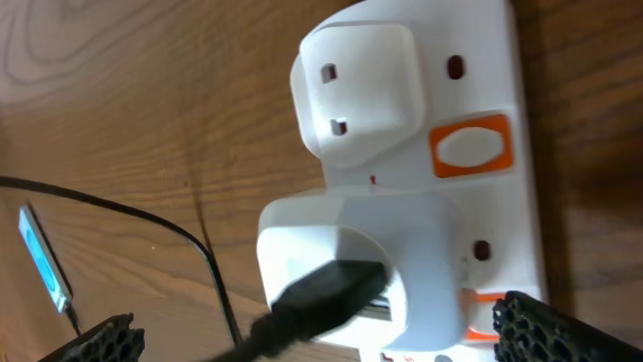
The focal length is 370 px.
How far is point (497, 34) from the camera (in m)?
0.099
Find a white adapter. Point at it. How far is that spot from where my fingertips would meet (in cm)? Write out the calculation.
Where the fingertips would meet: pixel (301, 334), depth ≈ 9.5 cm
White adapter: pixel (406, 84), depth ≈ 10.8 cm
Forward = object depth - fingertip depth = 10.8 - 9.5 = 1.3 cm
Right of the fingertips ≈ 3.1 cm
Down from the fingertips ≈ -6.9 cm
Total distance = sqrt(forward^2 + right^2 + down^2) = sqrt(1.3^2 + 3.1^2 + (-6.9)^2) = 7.7 cm
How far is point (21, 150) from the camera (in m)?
0.451
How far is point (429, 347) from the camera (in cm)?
9.7
